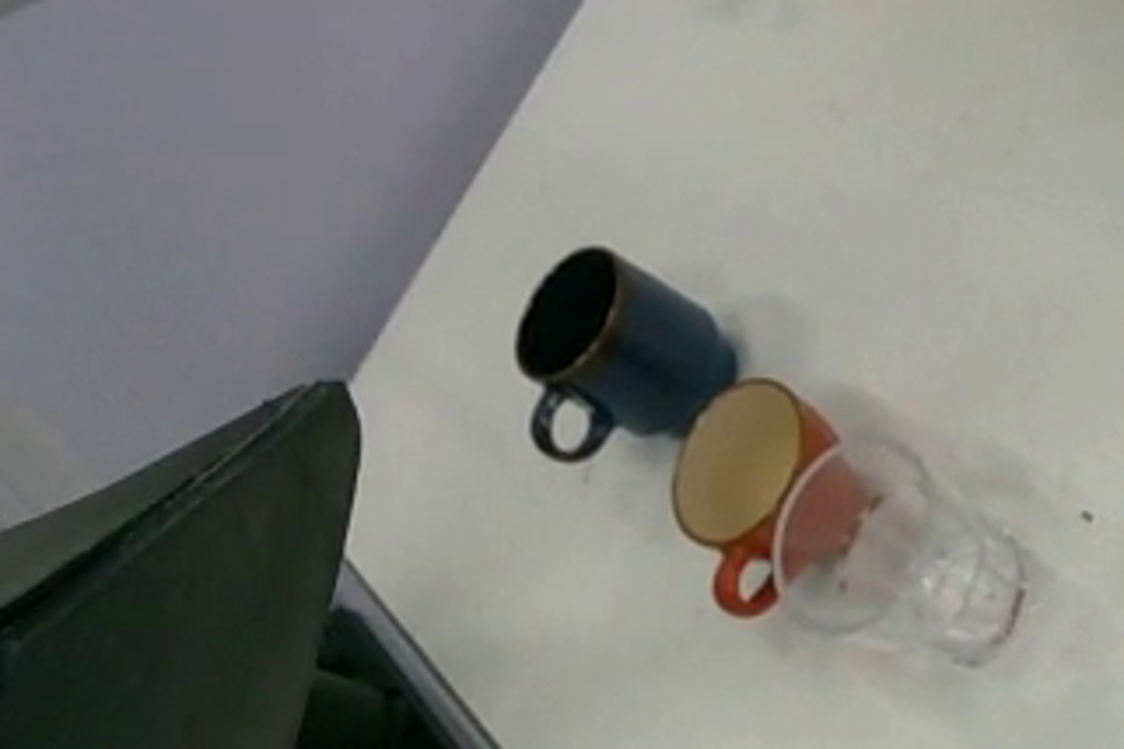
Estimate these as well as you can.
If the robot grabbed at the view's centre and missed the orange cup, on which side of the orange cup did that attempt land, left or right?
left
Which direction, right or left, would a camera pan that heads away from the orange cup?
left
